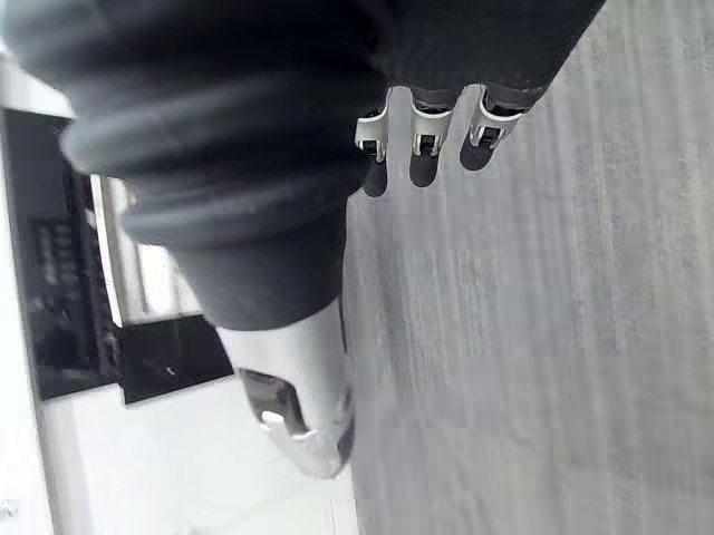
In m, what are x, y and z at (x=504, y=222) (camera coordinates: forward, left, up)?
(0.663, -0.307, 0.113)

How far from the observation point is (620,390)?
1.821 feet

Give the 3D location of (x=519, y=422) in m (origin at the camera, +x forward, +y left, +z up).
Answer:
(0.686, -0.347, -0.291)

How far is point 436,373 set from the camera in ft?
2.676

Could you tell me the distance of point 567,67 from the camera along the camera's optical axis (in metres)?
0.564

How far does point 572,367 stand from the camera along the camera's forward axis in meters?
0.603

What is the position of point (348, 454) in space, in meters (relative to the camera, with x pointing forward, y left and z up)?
(0.090, 0.000, -0.046)

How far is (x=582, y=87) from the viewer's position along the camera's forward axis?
0.553 metres

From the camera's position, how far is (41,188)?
66.5cm

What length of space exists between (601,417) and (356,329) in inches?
23.48

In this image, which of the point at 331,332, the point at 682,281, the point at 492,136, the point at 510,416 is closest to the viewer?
the point at 331,332

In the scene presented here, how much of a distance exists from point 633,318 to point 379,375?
0.593 meters

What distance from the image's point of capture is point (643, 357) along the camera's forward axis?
530mm

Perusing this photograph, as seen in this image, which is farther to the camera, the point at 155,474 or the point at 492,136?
the point at 155,474

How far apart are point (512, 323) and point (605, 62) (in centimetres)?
46.3

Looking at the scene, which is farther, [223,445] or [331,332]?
[223,445]

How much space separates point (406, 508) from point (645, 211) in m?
0.901

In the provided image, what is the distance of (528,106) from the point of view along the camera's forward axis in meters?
0.121

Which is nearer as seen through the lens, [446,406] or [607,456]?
[607,456]

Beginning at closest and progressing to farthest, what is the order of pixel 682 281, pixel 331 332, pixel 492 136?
pixel 331 332
pixel 492 136
pixel 682 281

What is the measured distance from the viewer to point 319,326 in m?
0.067

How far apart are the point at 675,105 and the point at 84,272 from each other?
3.501 ft

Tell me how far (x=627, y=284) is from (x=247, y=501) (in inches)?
36.04
